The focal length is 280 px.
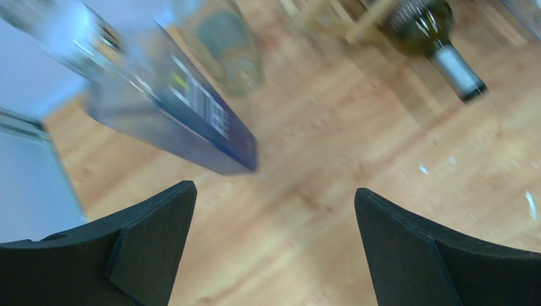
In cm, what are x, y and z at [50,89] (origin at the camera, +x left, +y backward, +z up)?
(42.2, -51.0, 12.4)

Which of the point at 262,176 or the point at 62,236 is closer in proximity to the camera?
the point at 62,236

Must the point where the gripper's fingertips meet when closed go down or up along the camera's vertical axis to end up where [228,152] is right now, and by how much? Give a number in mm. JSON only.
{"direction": "up", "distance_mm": 22}

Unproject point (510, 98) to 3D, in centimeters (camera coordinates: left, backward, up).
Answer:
(-33.9, -39.2, 8.3)

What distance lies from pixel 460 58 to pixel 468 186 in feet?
0.565

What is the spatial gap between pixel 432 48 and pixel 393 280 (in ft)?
1.090

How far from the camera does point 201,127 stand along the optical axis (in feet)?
0.772

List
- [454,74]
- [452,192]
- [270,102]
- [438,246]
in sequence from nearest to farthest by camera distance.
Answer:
[438,246] → [454,74] → [452,192] → [270,102]

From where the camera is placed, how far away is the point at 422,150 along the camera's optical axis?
1.304 ft

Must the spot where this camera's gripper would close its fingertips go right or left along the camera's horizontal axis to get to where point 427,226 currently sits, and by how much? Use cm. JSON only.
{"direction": "right", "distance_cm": 5.1}

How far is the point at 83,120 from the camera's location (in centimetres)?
50.5

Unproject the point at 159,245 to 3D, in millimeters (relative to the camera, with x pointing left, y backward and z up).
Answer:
(45, -107, -35)

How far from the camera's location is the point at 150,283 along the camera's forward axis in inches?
3.95

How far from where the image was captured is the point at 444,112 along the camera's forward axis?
1.324 ft

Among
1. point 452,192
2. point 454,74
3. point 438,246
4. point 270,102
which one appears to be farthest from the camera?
point 270,102

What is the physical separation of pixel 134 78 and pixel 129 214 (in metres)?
0.103

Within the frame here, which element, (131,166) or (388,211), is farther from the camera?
(131,166)

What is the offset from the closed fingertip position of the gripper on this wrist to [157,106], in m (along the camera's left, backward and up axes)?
(0.077, -0.032, 0.051)

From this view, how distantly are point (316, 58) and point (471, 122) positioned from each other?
0.826 feet

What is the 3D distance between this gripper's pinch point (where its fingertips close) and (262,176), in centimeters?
28.0

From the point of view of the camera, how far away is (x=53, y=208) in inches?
18.31

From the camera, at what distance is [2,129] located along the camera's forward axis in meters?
0.482

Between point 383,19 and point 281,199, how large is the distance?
0.282 meters

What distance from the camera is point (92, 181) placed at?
47.6 centimetres

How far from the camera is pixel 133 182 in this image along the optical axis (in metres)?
0.463

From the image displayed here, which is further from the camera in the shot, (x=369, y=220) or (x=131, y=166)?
(x=131, y=166)

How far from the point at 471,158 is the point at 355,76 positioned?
0.205 m
